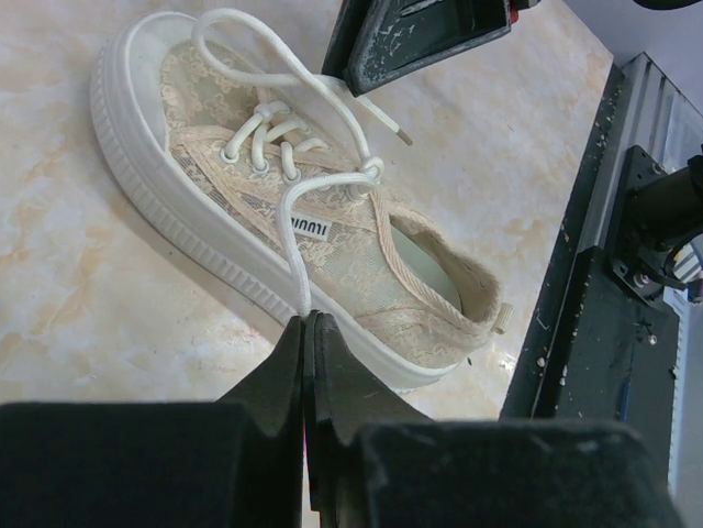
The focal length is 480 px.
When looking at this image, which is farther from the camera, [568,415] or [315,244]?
[568,415]

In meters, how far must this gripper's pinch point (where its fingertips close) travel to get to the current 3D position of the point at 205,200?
0.099

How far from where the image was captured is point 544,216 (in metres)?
0.430

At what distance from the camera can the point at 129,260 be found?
9.01 inches

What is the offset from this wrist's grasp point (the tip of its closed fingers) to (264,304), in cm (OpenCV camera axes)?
(-3.5, 0.2, 10.2)

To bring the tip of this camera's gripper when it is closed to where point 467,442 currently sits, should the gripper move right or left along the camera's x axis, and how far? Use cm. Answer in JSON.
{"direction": "right", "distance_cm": 2.0}

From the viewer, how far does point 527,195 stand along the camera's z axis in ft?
1.405

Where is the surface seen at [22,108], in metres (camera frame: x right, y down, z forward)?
(-0.166, -0.079, 0.225)

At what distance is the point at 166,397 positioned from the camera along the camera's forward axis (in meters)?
0.217

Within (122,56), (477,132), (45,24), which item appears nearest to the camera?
(122,56)

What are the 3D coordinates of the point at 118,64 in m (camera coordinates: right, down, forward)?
(-0.109, -0.093, 0.212)

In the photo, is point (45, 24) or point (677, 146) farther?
point (677, 146)

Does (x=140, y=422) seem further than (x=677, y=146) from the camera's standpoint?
No

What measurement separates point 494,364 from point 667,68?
58.4 cm

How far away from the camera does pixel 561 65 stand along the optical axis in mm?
549

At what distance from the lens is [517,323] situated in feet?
1.193

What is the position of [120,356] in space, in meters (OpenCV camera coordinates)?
(-0.108, 0.043, 0.212)

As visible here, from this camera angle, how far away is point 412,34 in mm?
210

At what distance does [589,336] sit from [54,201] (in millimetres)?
391

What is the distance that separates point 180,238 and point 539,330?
0.296 meters

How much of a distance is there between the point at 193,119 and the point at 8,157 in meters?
0.090

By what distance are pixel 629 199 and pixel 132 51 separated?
47.2 cm

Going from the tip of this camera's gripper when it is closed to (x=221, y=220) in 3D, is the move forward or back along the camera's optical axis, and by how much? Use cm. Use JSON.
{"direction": "forward", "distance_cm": 6.8}

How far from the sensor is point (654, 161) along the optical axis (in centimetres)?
55.9

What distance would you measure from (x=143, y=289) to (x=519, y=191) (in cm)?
32.3

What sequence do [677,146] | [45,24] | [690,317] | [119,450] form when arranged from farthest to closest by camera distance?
[677,146] > [690,317] > [45,24] > [119,450]

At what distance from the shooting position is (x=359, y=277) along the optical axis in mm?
223
